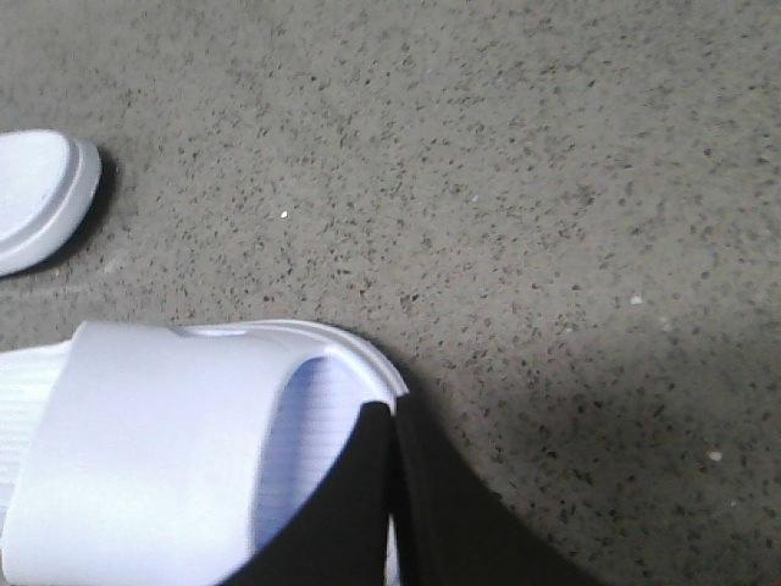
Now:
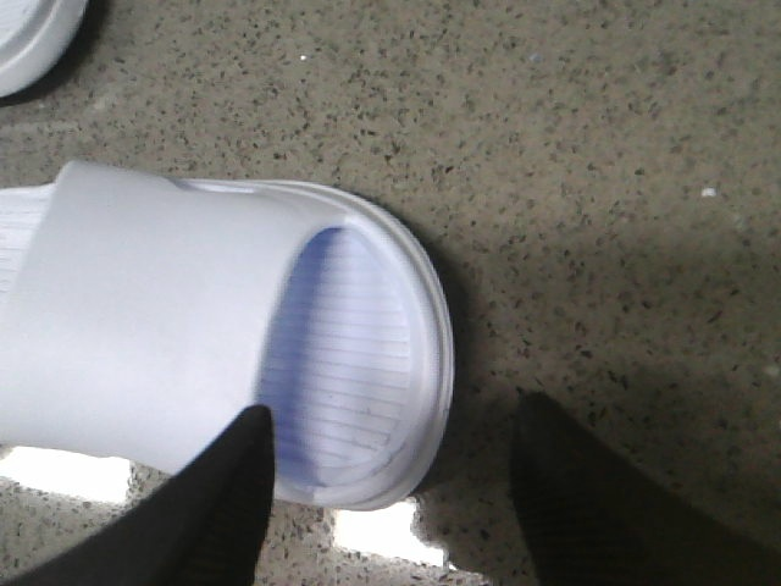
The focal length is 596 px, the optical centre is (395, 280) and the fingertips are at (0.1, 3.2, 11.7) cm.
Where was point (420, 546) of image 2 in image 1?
out of view
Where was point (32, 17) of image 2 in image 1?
[50, 201]
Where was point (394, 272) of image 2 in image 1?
[372, 393]
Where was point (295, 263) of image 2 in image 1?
[283, 392]
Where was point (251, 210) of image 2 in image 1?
[243, 350]
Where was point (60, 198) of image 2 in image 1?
[75, 354]
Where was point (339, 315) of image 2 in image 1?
[327, 437]
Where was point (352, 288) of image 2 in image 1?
[336, 411]
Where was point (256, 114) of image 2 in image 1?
[247, 264]
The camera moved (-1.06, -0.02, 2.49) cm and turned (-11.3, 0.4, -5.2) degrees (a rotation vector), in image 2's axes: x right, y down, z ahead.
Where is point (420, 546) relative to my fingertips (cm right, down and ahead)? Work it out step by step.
Same point in image 1: out of view, so can't triangulate
Depth ≈ 17.6 cm
Right of the camera = (x - centre x) · depth / focal length = (420 - 395) · 17.6 / 596 = 0.7 cm
Down from the camera = (y - centre y) · depth / focal length = (546 - 280) · 17.6 / 596 = 7.9 cm
From the fingertips = (right, down, depth) - fingertips = (0.7, 7.9, 17.6) - (0.1, 3.2, 11.7) = (0.6, 4.7, 5.9) cm
Between the fingers? no
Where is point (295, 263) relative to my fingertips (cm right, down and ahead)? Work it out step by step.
Same point in image 1: (283, 392)
Lens distortion: small
Corrected for the turn = (283, 392) rotated by (11.3, -0.4, 5.2) degrees = (276, 263)
Disparity in x = 276 - 295 = -19 px
Pixels from centre = 276 - 395 = -119 px
Depth = (focal length · move right - pixels from centre · move ahead) / disparity = (596 · (-1.06) - (-119) · 2.49) / (-19) = (-631.76 - (-296.31)) / (-19) = -335.45 / (-19) = 17.7 cm
Right of the camera = (x - centre x) · depth / focal length = (295 - 395) · 17.7 / 596 = -3.0 cm
Down from the camera = (y - centre y) · depth / focal length = (263 - 280) · 17.7 / 596 = -0.5 cm
From the fingertips = (right, down, depth) - fingertips = (-3.0, -0.5, 17.7) - (0.1, 3.2, 11.7) = (-3.1, -3.7, 6.0) cm
Between the fingers? no
